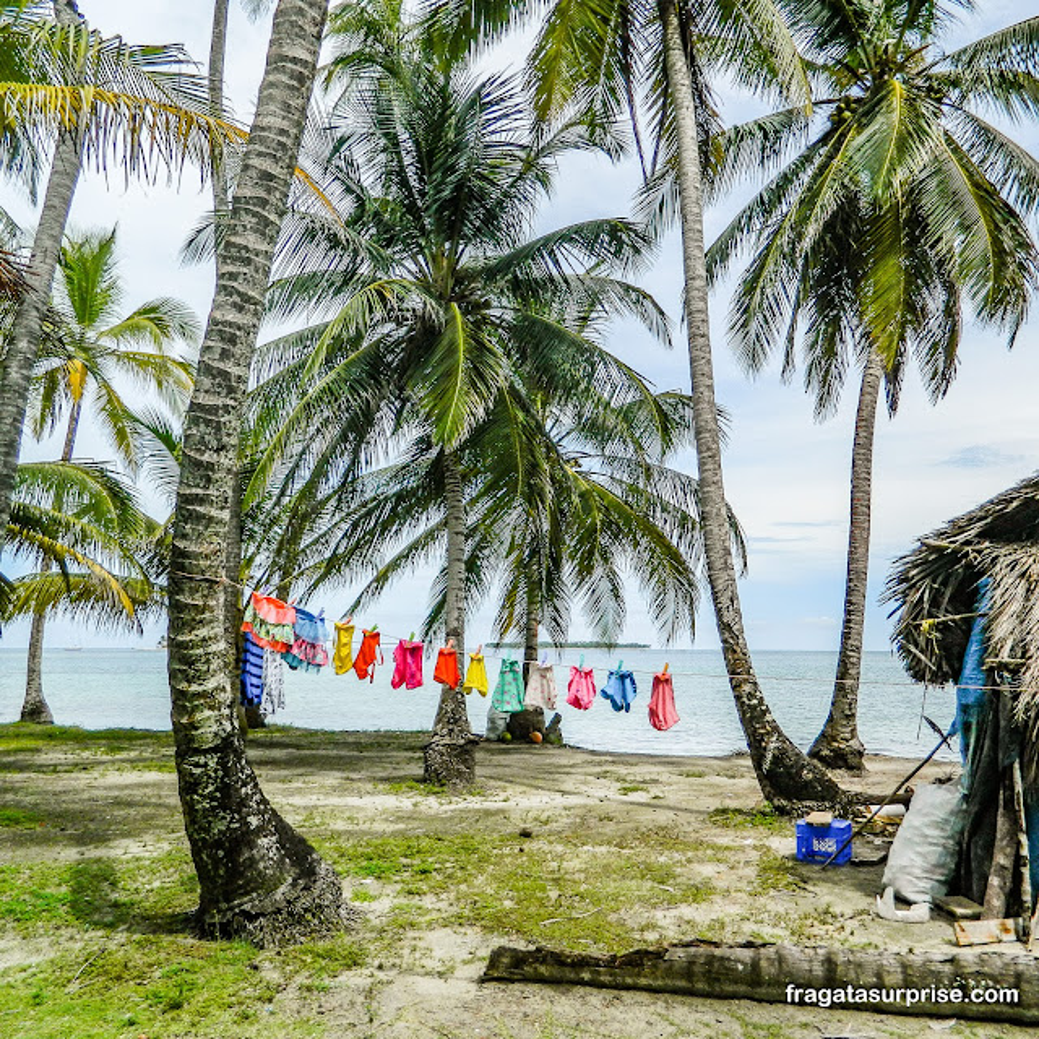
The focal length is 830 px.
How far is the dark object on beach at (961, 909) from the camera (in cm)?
618.4
